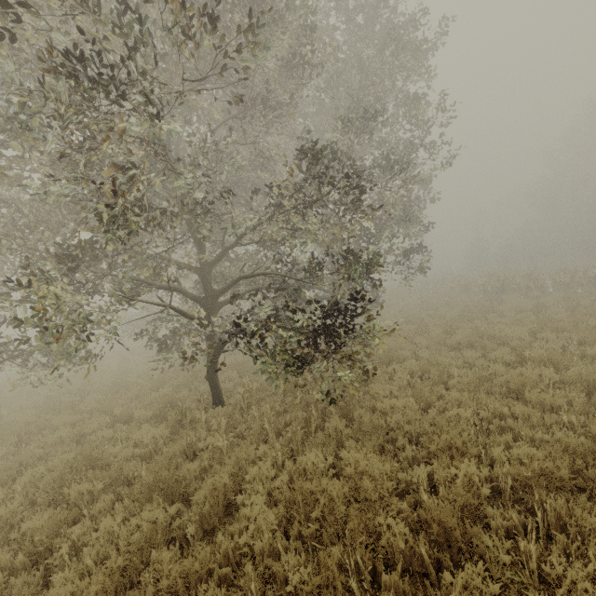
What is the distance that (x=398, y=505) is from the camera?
3.76 meters

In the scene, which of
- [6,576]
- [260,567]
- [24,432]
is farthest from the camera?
[24,432]

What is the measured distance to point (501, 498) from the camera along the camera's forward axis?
413cm

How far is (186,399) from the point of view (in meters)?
9.66

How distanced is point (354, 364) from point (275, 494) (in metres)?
2.88

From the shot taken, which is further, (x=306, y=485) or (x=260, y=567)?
(x=306, y=485)

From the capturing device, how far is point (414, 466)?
4691 mm

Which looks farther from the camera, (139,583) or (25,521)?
(25,521)

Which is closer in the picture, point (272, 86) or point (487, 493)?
point (487, 493)

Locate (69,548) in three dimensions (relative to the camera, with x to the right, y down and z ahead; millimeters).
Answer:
(-3377, 3708, 4402)

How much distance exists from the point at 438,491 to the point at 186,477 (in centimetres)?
426

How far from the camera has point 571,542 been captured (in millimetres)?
3336

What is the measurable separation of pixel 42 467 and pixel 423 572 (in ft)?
23.6

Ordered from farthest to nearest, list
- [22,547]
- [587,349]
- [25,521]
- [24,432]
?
[24,432], [587,349], [25,521], [22,547]

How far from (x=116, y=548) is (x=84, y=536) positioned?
2.14 feet

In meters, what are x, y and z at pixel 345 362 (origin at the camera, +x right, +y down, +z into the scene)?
(0.91, 1.26, 5.79)

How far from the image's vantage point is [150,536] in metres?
4.04

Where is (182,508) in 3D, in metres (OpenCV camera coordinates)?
(-1.72, 3.15, 4.45)

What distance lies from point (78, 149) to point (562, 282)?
82.9 feet

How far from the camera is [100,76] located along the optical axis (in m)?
3.37

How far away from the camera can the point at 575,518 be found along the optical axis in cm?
323
